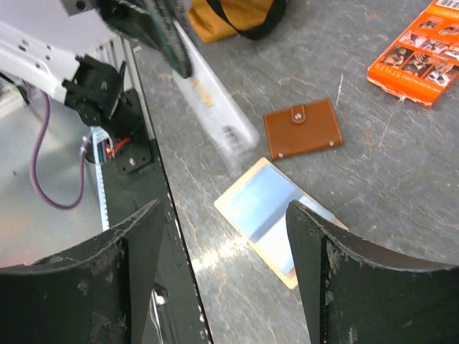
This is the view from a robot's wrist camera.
> How much lateral travel brings the tool tip in line with the brown wallet? No need to be exact.
right 12 centimeters
> Tell me the along-axis distance from the gripper's tips to the brown wallet. No need to be exact.
23 centimeters
